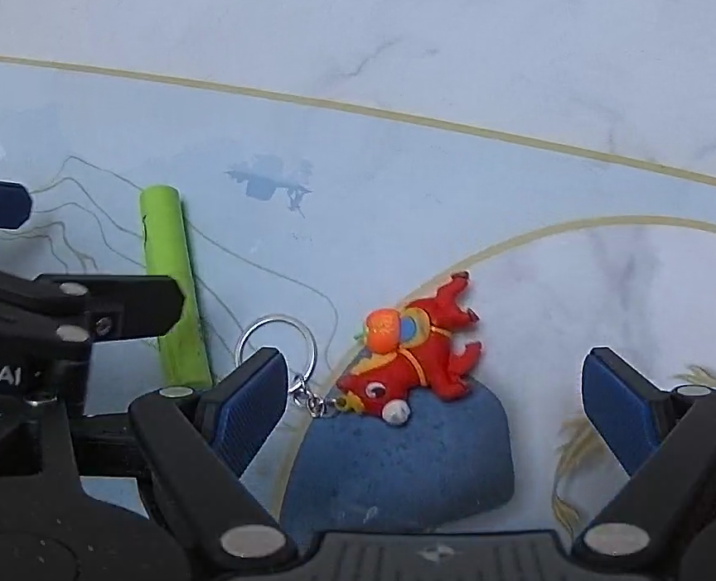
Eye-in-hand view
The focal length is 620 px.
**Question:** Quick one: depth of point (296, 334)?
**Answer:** 21.8 cm

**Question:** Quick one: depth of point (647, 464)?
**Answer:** 7.1 cm

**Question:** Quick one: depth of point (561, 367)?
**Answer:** 19.7 cm

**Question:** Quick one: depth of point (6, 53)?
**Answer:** 30.8 cm

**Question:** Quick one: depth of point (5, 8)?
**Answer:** 32.5 cm

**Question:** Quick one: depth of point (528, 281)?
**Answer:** 20.9 cm

